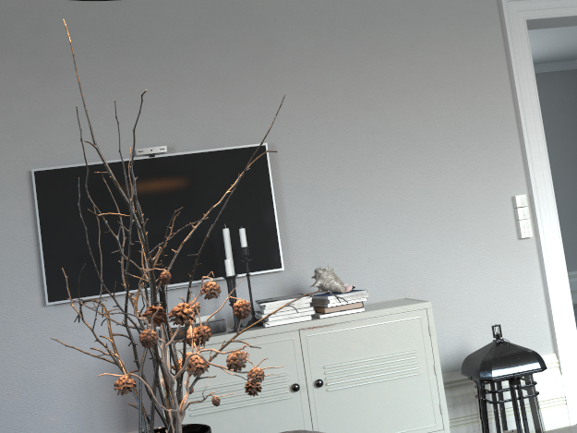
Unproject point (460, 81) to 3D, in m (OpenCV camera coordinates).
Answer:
(0.87, -0.69, 4.09)

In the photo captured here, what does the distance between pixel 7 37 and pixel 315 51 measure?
4.66 ft

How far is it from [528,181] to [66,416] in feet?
8.07

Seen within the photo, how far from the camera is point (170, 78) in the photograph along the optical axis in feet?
12.8

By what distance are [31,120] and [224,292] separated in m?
1.17

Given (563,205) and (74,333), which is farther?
(563,205)

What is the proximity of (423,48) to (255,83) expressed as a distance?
2.88 ft

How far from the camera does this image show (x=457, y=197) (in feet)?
13.3

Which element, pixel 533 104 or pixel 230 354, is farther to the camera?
pixel 533 104

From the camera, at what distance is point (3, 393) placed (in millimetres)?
3709

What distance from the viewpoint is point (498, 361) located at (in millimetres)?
3480

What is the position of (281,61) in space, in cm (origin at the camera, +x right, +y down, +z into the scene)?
(-4, -76, 397)

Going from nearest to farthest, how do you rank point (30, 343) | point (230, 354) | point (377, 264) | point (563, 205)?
point (230, 354) < point (30, 343) < point (377, 264) < point (563, 205)

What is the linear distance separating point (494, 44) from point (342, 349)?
5.94 feet

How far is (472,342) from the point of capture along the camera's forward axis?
4.02 meters

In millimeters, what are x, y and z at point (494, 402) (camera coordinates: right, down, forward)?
(882, 794, 3499)

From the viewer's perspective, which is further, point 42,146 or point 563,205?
point 563,205

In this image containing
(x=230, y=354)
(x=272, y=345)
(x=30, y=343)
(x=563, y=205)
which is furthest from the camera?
(x=563, y=205)

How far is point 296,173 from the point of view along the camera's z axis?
13.0 ft

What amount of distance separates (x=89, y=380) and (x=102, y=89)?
1322 mm

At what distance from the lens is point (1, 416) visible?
3.70 m

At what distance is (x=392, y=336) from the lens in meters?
3.44

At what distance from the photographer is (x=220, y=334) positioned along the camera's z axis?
3.41 m
